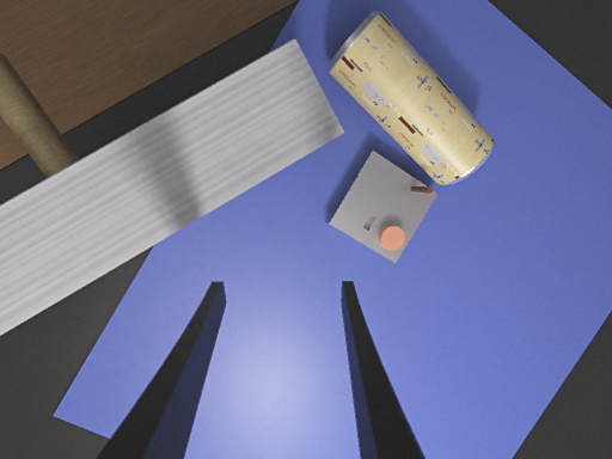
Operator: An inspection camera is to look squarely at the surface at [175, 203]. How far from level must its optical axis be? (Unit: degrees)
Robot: About 90 deg.
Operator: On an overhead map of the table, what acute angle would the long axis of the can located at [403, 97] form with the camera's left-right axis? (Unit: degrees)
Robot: About 42 deg.
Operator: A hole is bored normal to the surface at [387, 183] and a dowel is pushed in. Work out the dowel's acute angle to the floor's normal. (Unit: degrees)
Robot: About 0 deg.
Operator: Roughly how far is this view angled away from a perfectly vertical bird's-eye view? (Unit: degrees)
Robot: About 12 deg.
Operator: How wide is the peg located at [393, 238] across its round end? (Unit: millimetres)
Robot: About 20 millimetres.
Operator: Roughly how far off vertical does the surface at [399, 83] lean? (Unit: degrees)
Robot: About 73 deg.
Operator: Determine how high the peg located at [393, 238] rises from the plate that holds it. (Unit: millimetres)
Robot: About 9 millimetres.
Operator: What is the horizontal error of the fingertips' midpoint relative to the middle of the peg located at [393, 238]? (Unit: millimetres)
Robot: About 101 millimetres.
